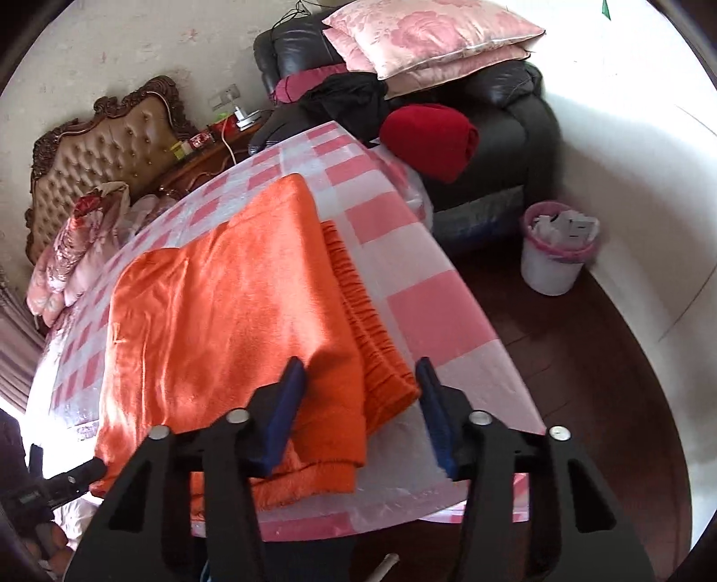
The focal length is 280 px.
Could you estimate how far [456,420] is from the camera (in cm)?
7.5

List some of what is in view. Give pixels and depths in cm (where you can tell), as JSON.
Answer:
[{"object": "ribbed waistband", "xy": [358, 287], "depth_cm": 15.1}, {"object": "black leather armchair", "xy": [502, 133], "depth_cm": 55.2}, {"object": "pink liner", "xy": [555, 252], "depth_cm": 58.4}, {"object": "tufted headboard", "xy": [111, 148]}, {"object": "red garment", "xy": [429, 139], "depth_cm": 50.0}, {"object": "red-and-white checked table cover", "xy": [403, 233], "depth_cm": 20.2}]

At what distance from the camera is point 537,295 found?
75.7cm

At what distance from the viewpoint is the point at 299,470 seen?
0.07 meters

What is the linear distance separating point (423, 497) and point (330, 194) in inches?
10.47

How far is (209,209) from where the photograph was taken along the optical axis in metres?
0.37

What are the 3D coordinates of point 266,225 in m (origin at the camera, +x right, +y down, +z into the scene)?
(-0.065, -0.049, 0.180)

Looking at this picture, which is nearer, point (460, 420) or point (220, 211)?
point (460, 420)

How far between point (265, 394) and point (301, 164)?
0.35m

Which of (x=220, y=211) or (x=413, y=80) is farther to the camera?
(x=413, y=80)

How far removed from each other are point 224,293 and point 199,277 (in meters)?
0.04

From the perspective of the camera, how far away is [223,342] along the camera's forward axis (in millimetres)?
151

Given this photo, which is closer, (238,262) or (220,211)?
(238,262)

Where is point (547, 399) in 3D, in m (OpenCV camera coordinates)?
(0.500, 0.275, 0.580)

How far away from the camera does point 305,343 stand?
119mm

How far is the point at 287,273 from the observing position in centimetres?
14.8

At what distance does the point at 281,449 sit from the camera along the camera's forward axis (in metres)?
0.07

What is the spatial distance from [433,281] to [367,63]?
776mm
